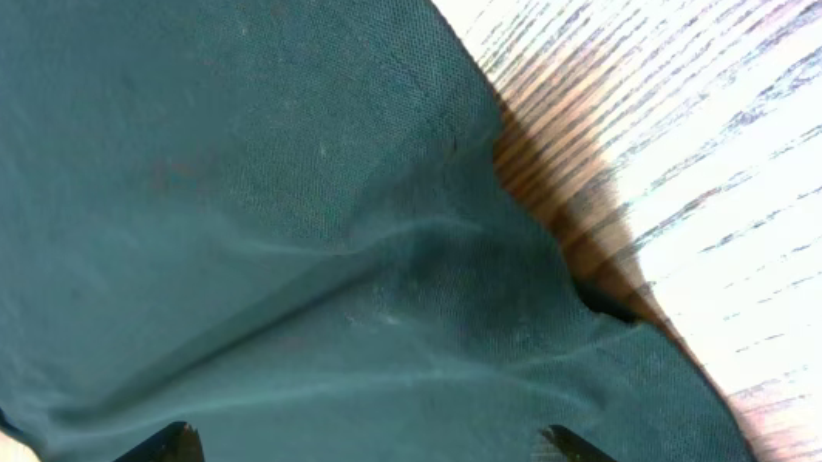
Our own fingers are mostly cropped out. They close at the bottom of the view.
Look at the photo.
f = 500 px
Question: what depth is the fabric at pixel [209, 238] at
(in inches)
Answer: The distance between the lens and the fabric at pixel [209, 238] is 8.2 inches.

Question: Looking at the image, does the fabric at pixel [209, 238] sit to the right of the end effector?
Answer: Nope

